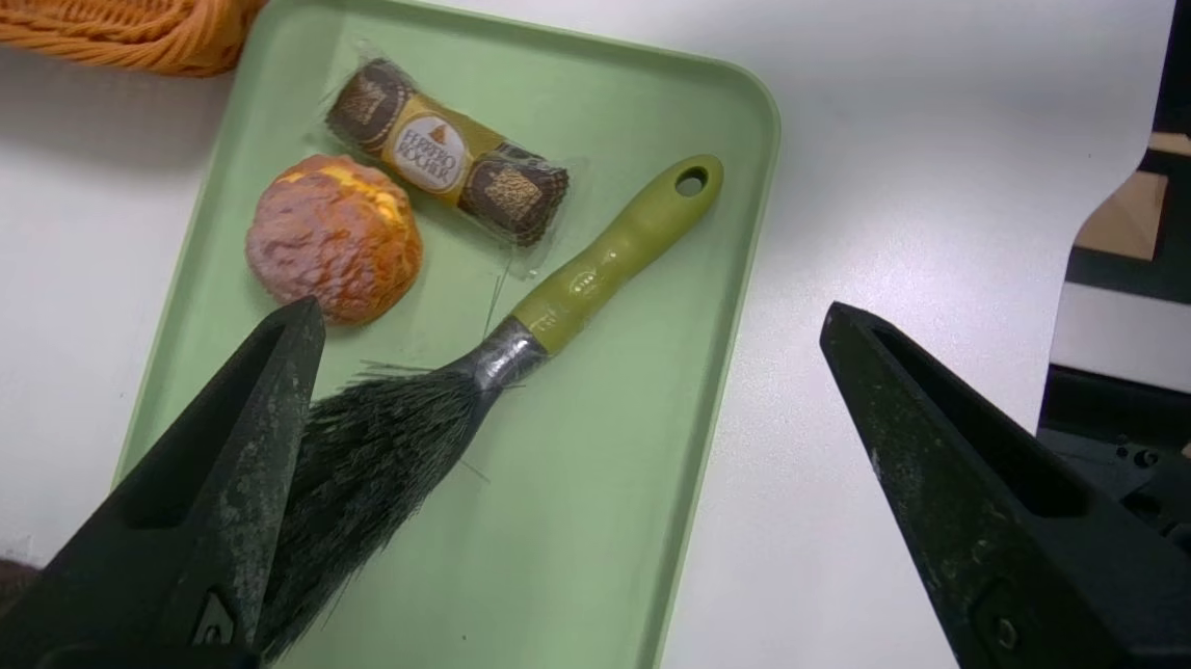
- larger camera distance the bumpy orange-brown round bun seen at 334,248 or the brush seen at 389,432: The bumpy orange-brown round bun.
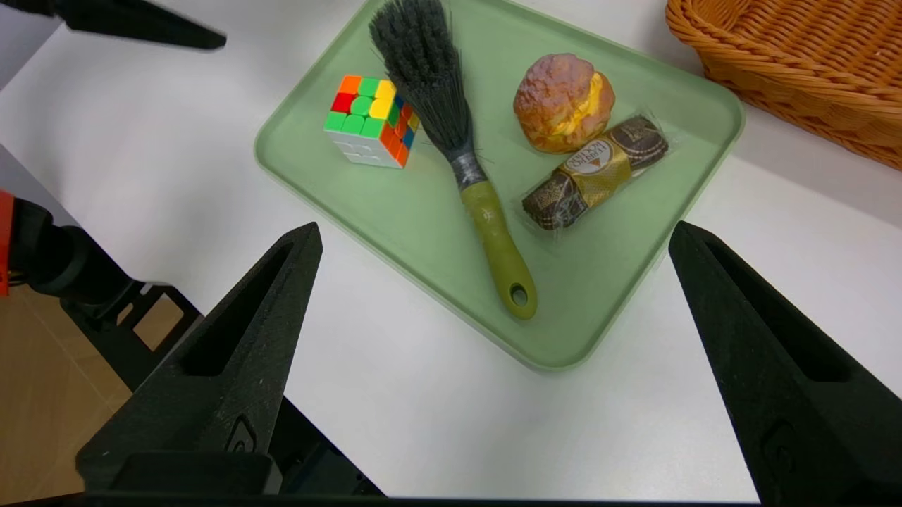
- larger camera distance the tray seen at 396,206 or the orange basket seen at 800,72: The tray.
